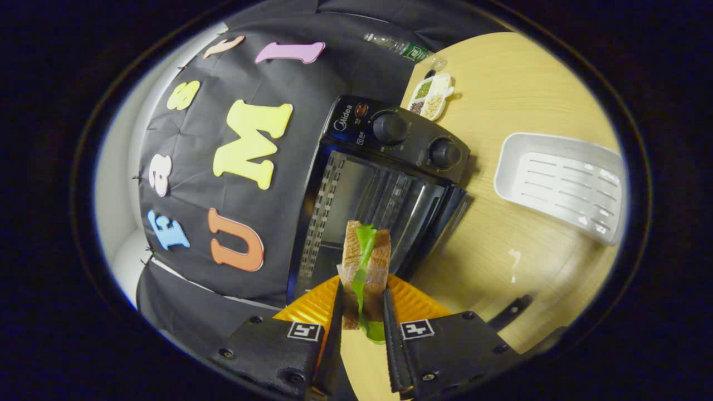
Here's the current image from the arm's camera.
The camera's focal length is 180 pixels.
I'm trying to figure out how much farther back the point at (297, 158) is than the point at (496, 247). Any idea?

Something like 39.5 cm.

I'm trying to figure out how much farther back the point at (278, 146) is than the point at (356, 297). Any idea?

Something like 41.4 cm.

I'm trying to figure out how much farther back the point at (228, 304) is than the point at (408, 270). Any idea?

Something like 25.7 cm.

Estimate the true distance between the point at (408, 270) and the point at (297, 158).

The distance is about 49.2 cm.

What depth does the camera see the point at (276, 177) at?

The camera is 55.8 cm from the point at (276, 177).

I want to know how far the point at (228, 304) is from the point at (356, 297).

They're about 83.7 cm apart.

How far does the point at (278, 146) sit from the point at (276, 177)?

Around 12.3 cm.

